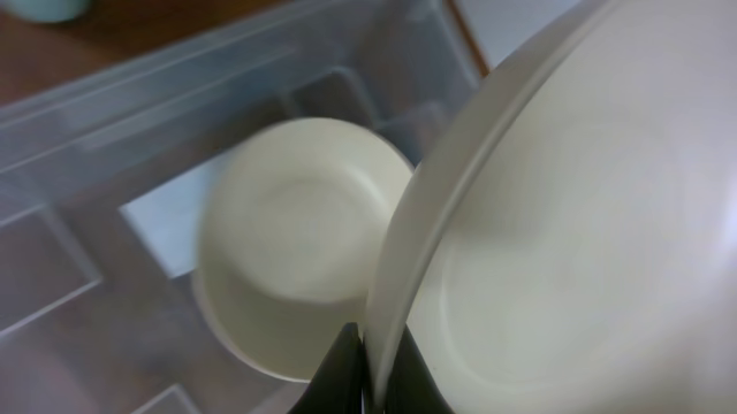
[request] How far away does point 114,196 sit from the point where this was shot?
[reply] Approximately 29.6 centimeters.
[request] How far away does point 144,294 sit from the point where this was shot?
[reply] Approximately 29.9 centimeters.
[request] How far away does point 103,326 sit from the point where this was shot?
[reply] Approximately 28.7 centimeters.
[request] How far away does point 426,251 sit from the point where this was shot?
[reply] Approximately 6.7 centimeters.
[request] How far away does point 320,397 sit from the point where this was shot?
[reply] Approximately 6.2 centimeters.
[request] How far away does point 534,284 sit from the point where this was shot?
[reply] Approximately 13.4 centimeters.
